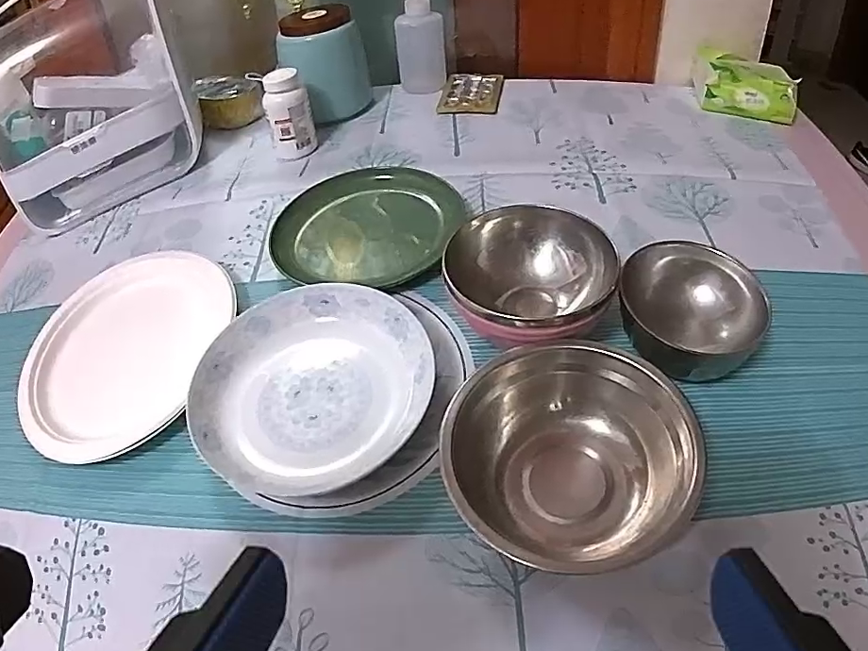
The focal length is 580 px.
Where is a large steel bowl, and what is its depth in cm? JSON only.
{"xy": [573, 454], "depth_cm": 37.3}
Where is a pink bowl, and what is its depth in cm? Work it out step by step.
Location: (529, 275)
Edges: (448, 288), (618, 257)
Size in pixels = √((618 - 448)² + (288 - 257)²) = 173 px
True size ≈ 12.0 cm
Depth = focal length · true size / size in pixels = 580 · 12.0 / 173 = 40.2 cm
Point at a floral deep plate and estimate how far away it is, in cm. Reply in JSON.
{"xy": [312, 385], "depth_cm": 40.8}
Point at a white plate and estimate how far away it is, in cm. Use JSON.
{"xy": [123, 357], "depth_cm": 42.6}
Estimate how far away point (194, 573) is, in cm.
32.3
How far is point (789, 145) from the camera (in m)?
0.62
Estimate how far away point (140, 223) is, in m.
0.54
